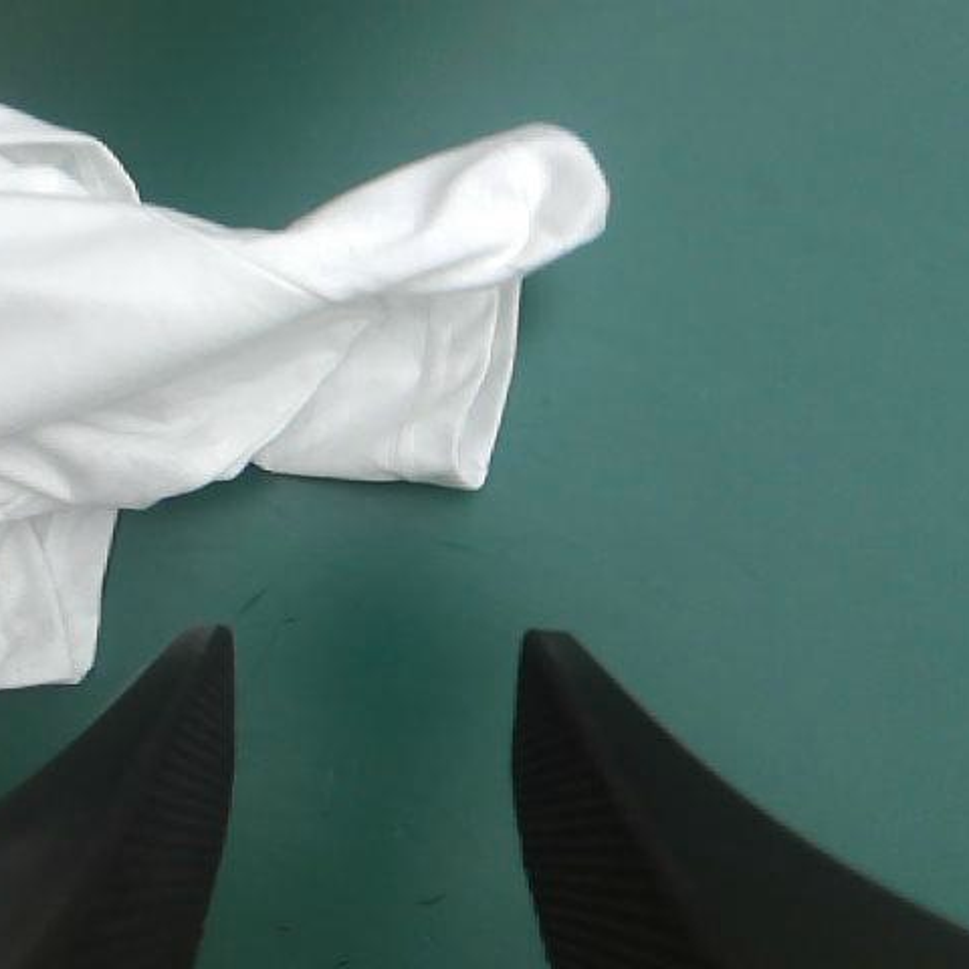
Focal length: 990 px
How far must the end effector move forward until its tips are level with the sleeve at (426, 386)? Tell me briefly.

Something like 19.7 cm.

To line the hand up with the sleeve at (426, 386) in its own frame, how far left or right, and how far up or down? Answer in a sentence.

Shift 1.8 cm right and 2.3 cm down.

